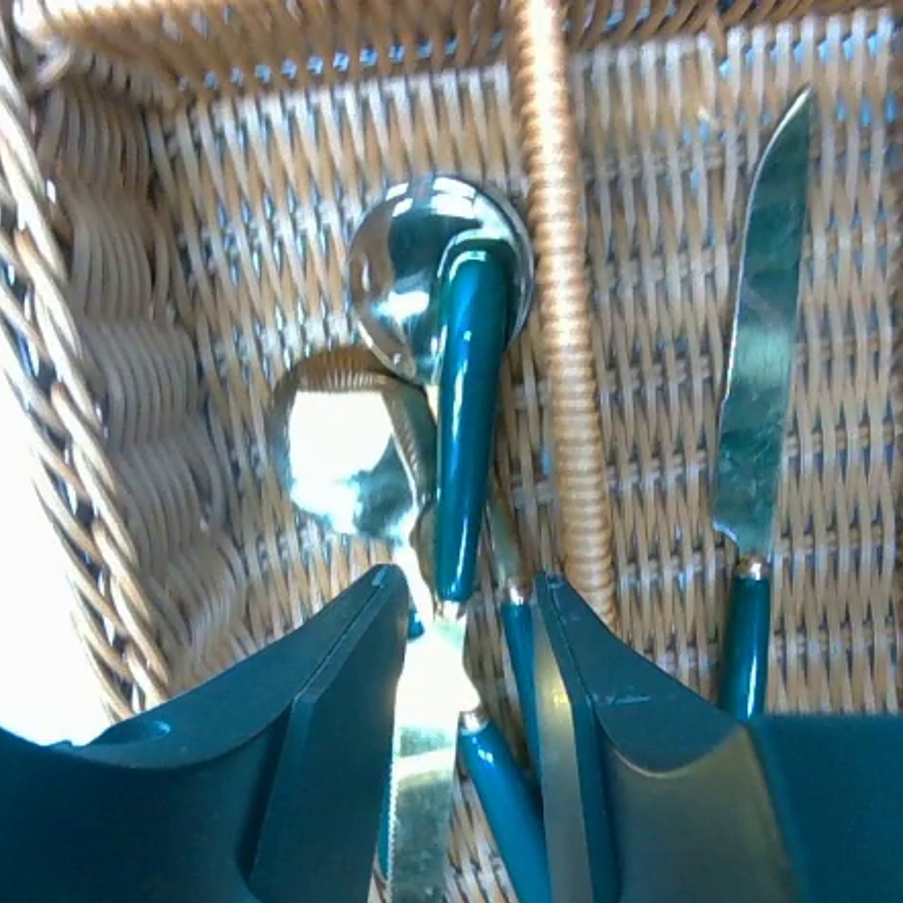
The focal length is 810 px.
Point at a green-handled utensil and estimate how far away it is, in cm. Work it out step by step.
Position in the image: (754, 403)
Opposite edges: (725, 400), (788, 405)
Apparent size = sqrt((788 - 725)^2 + (405 - 400)^2) = 63 px
Real size ≈ 1.5 cm
Depth = focal length * real size / apparent size = 810 * 1.5 / 63 = 19.3 cm
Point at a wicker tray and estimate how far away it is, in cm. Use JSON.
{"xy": [170, 164], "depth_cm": 18.4}
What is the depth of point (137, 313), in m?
0.175
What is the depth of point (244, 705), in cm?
8.3
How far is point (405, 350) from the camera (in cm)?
18.2
